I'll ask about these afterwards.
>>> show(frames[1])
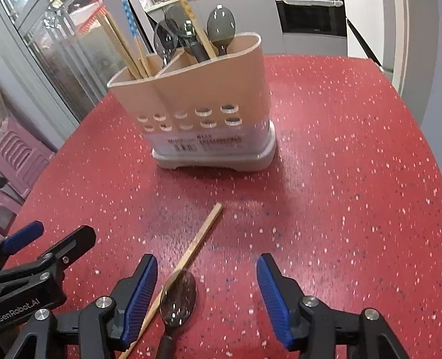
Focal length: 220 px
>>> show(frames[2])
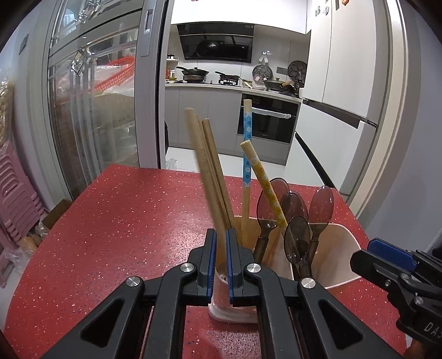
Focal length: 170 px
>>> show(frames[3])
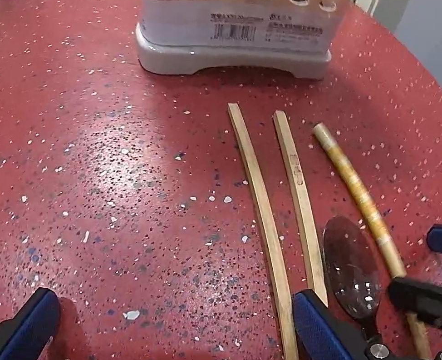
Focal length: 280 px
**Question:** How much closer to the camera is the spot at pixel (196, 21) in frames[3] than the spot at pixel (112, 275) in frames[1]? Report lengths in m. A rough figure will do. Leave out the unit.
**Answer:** 0.04

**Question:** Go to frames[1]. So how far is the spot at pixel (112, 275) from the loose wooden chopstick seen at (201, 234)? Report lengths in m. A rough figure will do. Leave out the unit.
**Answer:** 0.11

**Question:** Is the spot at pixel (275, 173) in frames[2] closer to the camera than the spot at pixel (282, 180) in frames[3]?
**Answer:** no

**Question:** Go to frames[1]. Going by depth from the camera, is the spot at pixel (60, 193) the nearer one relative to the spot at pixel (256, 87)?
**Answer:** no

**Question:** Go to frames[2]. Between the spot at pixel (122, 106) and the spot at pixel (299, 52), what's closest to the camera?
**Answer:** spot at pixel (122, 106)

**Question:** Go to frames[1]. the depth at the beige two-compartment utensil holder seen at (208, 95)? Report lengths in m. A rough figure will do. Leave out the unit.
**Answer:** 0.18

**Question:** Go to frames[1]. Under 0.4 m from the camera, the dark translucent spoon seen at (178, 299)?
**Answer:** yes

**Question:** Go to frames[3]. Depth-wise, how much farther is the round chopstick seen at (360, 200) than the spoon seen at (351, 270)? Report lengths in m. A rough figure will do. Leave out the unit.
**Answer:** 0.03

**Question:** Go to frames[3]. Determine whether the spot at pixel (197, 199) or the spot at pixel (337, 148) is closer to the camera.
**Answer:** spot at pixel (197, 199)

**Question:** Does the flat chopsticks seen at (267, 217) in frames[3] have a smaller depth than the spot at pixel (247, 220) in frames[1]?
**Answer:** yes

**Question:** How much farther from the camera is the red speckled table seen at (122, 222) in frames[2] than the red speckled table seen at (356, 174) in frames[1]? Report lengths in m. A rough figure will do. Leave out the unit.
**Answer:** 0.10

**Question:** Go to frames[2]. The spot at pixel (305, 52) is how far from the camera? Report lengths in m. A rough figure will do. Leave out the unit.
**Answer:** 1.58

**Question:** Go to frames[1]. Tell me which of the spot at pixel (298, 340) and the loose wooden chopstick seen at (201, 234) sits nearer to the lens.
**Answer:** spot at pixel (298, 340)

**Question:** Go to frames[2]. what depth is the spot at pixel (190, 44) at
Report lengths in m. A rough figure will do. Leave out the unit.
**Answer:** 1.76

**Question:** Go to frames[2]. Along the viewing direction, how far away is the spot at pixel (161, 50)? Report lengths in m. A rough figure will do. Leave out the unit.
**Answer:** 0.35

